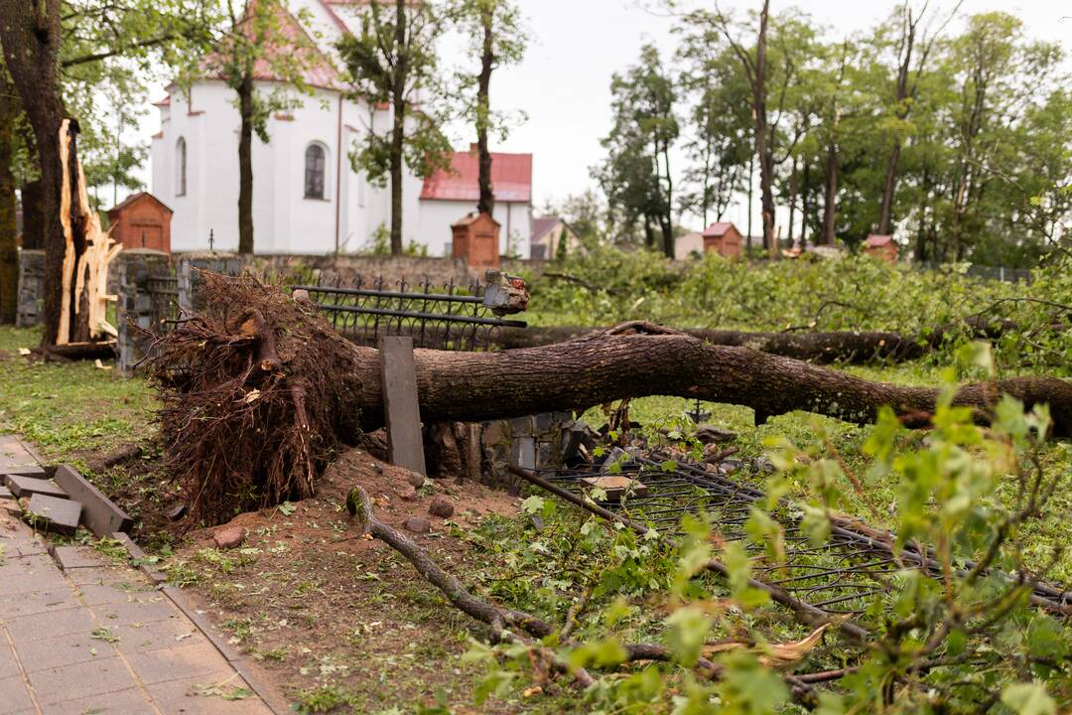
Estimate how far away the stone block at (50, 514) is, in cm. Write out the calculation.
Edges: (25, 506), (80, 519)
True size ≈ 29.2 cm
Size in the image = √((80 - 25)² + (519 - 506)²) = 57 px
Focal length ≈ 950 px
Depth = focal length × true size / size in the image = 950 × 29.2 / 57 = 486.7 cm
